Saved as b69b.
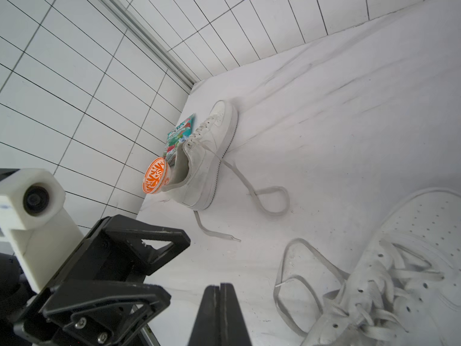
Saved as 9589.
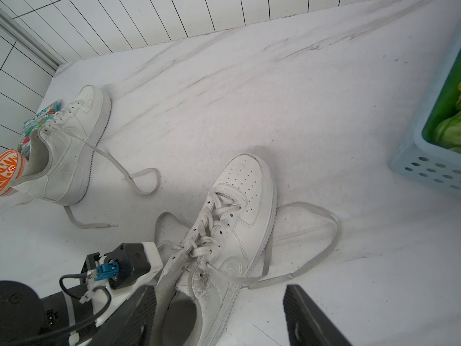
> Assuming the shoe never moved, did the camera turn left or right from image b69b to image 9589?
right
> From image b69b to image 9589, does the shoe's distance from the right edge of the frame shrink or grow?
grow
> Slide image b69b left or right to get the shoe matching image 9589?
left
